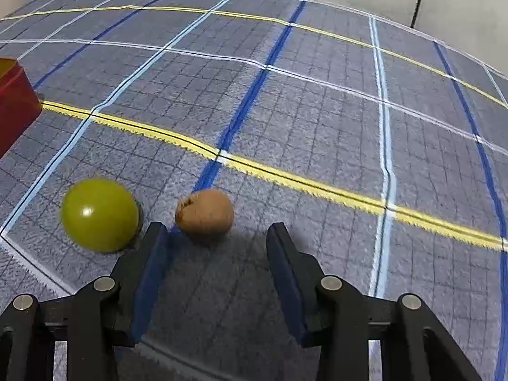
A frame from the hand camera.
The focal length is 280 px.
Q1. In a mirror-image copy of this picture, where would the green ball-like fruit at (100, 214) be relative to the brown kiwi: right or left?
A1. Right.

Q2. A crop window is centered on the brown kiwi. To re-center it on the green ball-like fruit at (100, 214), which way should it slide, right or left?
A2. Left.

